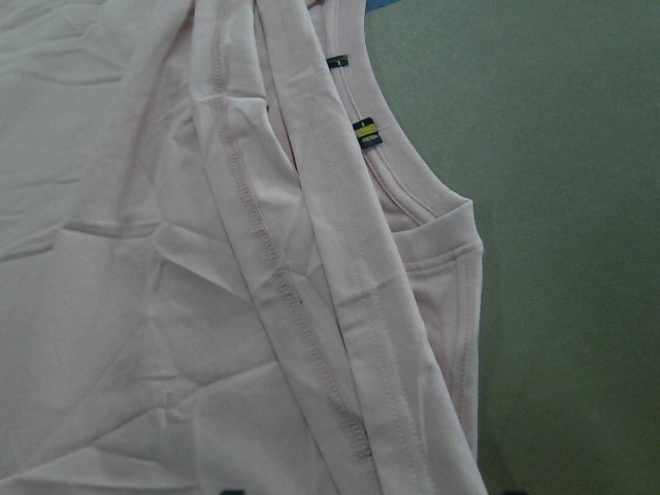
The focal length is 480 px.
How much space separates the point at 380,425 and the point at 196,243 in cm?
12.4

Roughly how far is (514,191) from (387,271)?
0.073 m

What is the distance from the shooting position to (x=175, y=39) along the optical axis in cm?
29.1

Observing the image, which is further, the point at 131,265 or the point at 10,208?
the point at 10,208

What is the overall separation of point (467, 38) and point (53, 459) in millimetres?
293

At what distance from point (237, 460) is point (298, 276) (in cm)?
8.4

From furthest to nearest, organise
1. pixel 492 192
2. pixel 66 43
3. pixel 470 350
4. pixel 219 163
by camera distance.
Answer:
pixel 66 43, pixel 219 163, pixel 492 192, pixel 470 350

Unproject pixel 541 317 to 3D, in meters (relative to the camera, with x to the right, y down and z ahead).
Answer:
(0.091, 0.031, 0.205)

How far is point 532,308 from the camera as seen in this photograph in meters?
0.207

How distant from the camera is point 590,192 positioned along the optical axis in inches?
8.68

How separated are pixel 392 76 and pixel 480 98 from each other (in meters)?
0.048

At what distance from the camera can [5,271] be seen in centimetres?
25.6

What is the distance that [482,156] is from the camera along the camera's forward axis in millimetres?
235

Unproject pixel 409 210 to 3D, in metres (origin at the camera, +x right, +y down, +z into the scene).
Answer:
(0.038, -0.017, 0.229)

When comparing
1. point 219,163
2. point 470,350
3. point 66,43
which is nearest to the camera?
point 470,350

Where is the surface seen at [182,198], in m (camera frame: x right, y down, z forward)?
(-0.079, -0.025, 0.252)

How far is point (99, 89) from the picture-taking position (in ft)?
0.950

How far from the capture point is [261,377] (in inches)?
8.45

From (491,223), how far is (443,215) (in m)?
0.022

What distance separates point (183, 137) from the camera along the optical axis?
0.264m

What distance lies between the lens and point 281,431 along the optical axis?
206 mm

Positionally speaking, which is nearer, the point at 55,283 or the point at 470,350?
the point at 470,350

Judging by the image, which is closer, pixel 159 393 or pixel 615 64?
pixel 159 393
